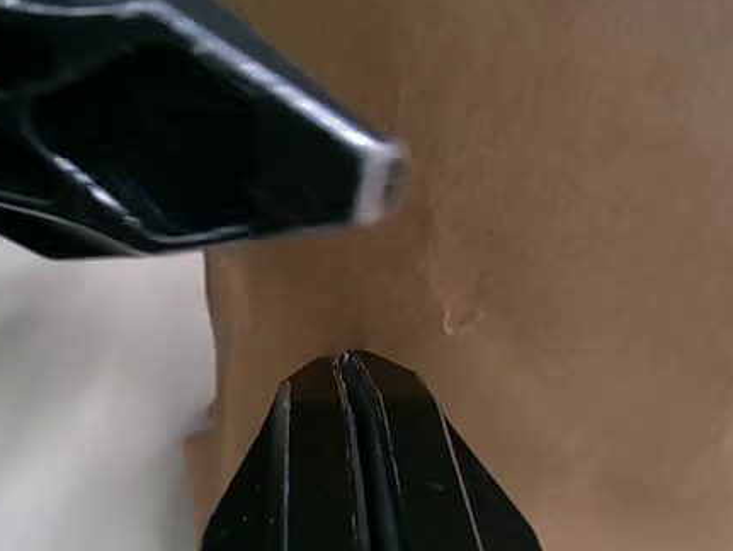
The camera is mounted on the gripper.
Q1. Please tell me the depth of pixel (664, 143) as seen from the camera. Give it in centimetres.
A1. 8 cm.

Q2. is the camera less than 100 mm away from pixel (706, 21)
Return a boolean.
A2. True

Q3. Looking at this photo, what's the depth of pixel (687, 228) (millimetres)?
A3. 84 mm.

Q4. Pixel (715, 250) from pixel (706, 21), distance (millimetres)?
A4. 26 mm.

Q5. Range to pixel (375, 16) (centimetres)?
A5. 7 cm.

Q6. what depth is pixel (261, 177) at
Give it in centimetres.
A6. 6 cm.

